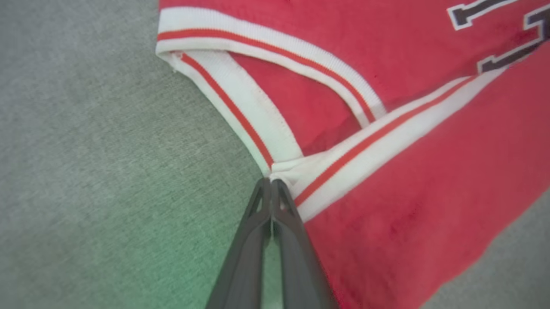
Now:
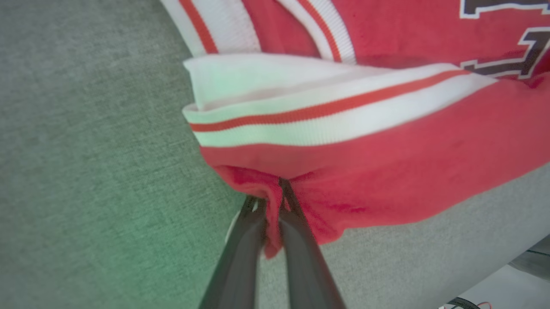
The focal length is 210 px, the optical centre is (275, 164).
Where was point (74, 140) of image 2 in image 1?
[177, 212]
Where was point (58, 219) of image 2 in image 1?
[168, 279]
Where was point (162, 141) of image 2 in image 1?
[238, 199]
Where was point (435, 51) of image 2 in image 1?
[443, 64]
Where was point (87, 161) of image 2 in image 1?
[187, 226]
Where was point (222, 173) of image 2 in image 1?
hidden
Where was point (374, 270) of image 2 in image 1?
[468, 288]
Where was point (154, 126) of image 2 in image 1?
[231, 188]
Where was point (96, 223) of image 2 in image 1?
[197, 279]
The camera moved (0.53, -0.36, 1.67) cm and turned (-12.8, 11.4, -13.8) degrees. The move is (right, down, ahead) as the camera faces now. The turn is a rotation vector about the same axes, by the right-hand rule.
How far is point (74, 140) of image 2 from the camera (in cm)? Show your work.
Match in image 1: (177, 212)
Lens distortion: too large to triangulate
Depth by eye ≈ 7.3 cm
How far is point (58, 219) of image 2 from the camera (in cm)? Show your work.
Match in image 1: (168, 279)
Lens distortion: too large to triangulate
Depth by eye ≈ 7.8 cm
